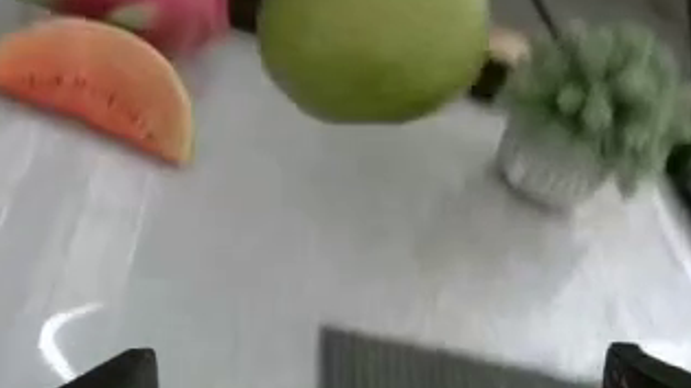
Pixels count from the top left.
Range to pixel (349, 3)? (in inches) No need to be exact.
9
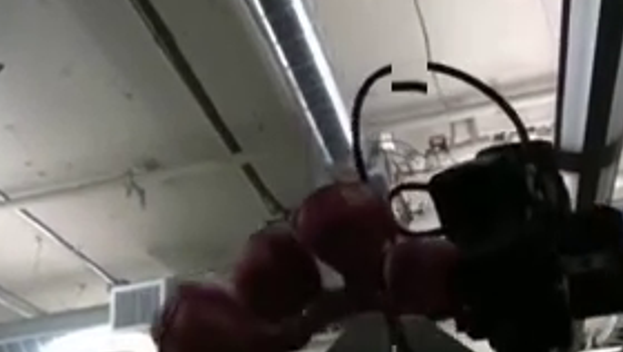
Range to pixel (434, 346)? (in inches) No need to be exact.
4
